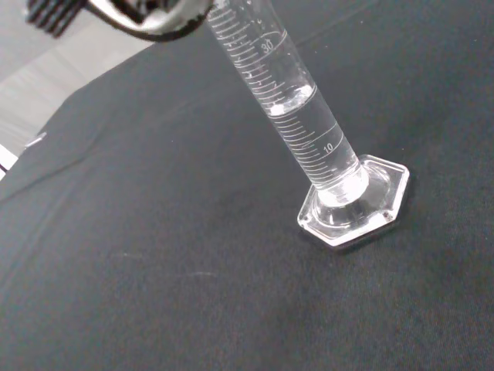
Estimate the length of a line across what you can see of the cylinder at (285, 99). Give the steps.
Actual span ≈ 2.6 cm
Endpoints: (264, 112), (314, 83)
Apparent span = √((314 − 264)² + (112 − 83)²) = 58 px
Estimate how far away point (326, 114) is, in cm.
22.1
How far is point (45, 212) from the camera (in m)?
0.513
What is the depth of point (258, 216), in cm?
29.4
